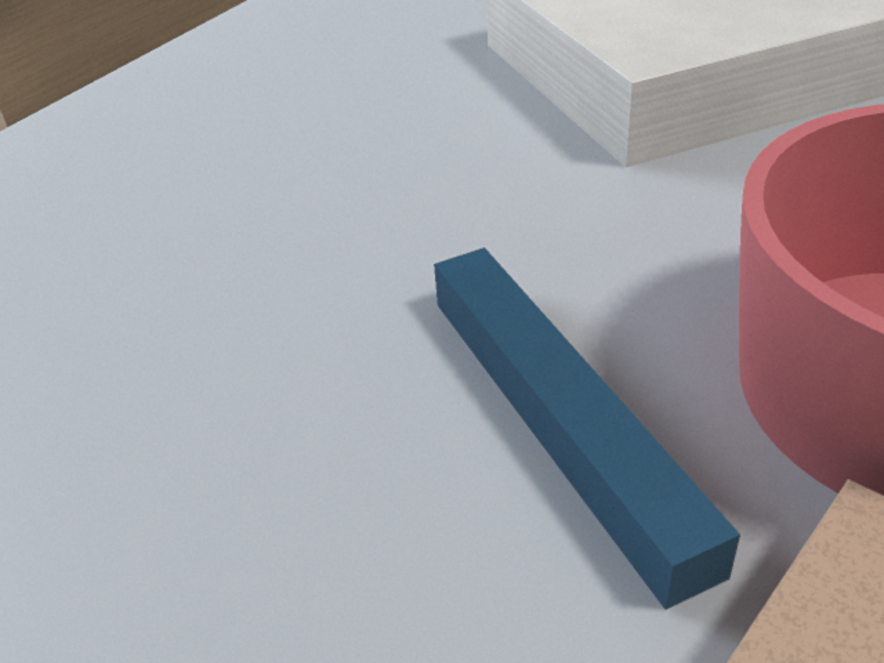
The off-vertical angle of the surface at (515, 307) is 90 degrees.
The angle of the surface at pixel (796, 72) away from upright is 0 degrees.
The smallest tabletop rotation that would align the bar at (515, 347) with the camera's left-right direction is 65 degrees.
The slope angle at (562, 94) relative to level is 90 degrees.
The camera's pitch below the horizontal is 40 degrees.
